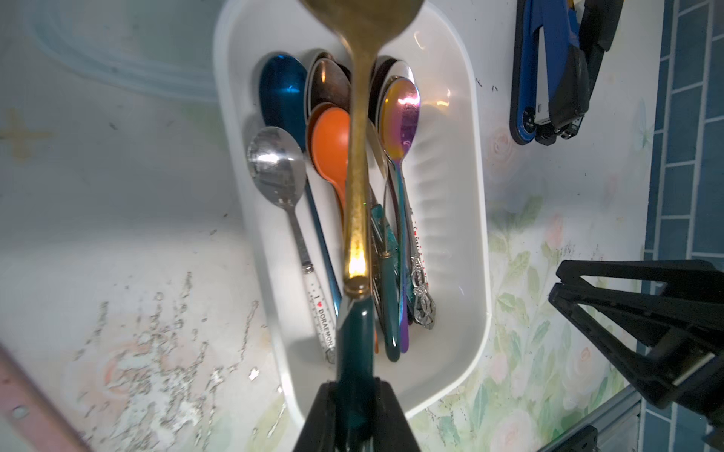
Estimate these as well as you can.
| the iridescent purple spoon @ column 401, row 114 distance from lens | 19cm |
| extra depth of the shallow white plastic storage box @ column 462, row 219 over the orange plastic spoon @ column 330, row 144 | 4cm |
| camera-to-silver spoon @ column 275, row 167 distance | 16cm |
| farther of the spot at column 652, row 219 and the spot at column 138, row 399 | The spot at column 652, row 219 |
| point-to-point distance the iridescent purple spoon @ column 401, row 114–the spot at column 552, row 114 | 18cm |
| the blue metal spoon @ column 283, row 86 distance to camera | 16cm |
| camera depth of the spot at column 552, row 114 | 25cm |
